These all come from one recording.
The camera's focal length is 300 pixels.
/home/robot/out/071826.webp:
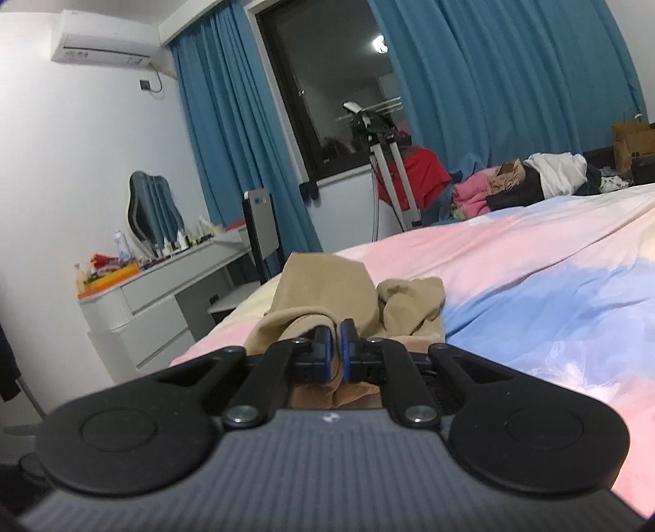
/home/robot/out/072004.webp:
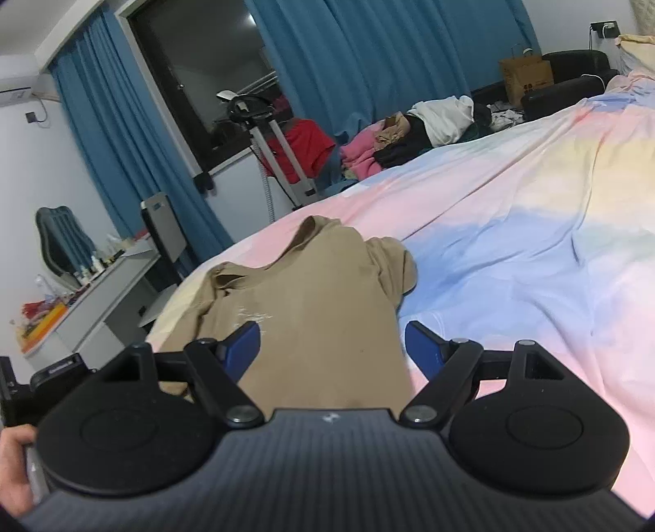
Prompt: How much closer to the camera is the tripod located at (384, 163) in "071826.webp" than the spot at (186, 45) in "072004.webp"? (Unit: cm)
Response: 32cm

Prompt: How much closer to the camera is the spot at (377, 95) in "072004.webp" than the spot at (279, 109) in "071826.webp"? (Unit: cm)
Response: 33cm

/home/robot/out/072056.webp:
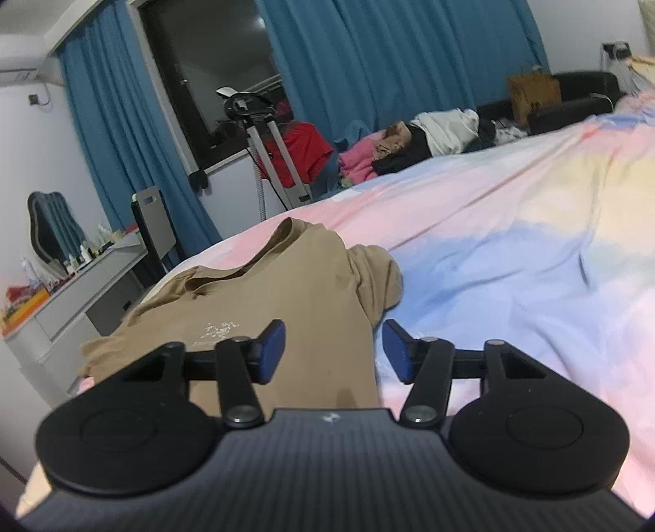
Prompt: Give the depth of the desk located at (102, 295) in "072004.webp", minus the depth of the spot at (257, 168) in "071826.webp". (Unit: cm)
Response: -74cm

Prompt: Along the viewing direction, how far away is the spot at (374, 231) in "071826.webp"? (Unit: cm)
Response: ~180cm

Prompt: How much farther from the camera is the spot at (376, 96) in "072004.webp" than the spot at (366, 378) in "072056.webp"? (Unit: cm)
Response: 125cm

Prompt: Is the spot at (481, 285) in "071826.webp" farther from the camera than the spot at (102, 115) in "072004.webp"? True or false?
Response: false

